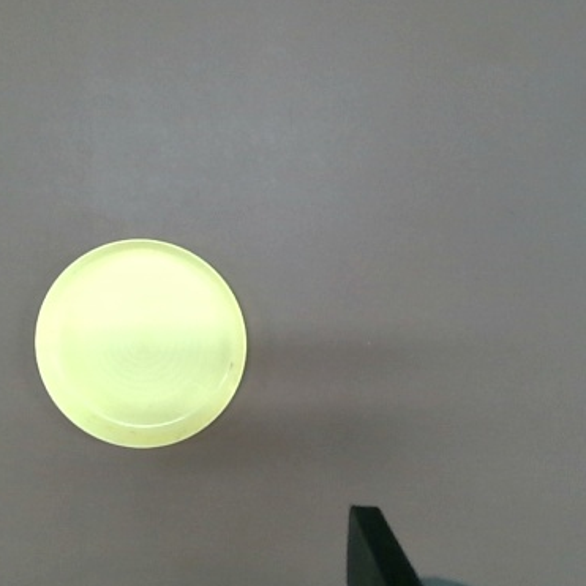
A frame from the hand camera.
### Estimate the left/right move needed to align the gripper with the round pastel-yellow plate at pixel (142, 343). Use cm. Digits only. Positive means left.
5.0

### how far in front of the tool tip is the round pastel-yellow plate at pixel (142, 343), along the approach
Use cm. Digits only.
38.8

